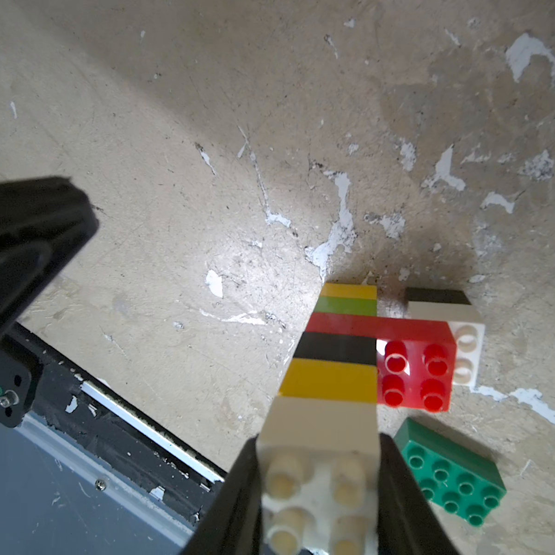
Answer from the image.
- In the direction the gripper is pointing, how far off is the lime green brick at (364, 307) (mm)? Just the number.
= 72
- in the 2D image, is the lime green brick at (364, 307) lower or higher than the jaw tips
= Higher
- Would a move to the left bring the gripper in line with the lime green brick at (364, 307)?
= No
